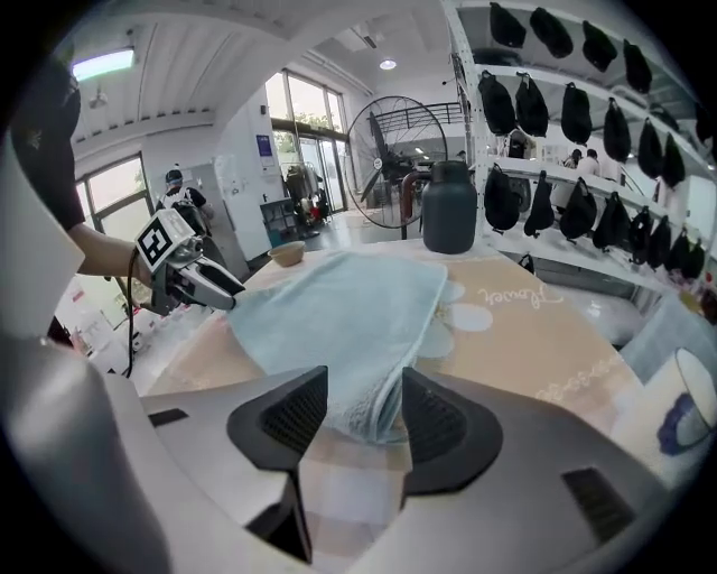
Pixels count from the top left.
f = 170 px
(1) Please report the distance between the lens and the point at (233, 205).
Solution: 83.3 in or so.
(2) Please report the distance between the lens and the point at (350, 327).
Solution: 8.5 in or so.
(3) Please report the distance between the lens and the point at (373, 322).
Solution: 8.6 in or so.
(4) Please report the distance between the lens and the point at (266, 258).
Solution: 103.5 in or so.
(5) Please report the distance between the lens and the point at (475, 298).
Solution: 9.5 in or so.
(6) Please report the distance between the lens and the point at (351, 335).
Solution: 7.9 in or so.
